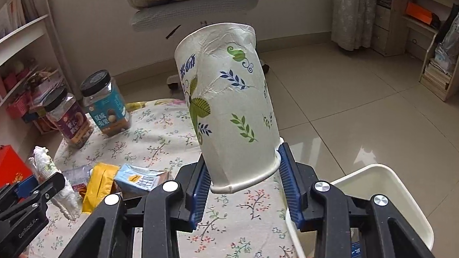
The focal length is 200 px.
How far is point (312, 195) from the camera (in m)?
0.073
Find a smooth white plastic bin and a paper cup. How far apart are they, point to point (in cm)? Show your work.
Smooth white plastic bin: at (375, 178), depth ≈ 30.9 cm
Paper cup: at (223, 81), depth ≈ 9.6 cm
Difference in the image plane ≈ 30.3 cm
Depth difference = 30.9 - 9.6 = 21.3 cm
Distance = √(difference in the image plane² + depth difference²) = √(30.3² + 21.3²) = 37.0 cm
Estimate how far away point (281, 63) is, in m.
1.227
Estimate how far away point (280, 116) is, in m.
0.850
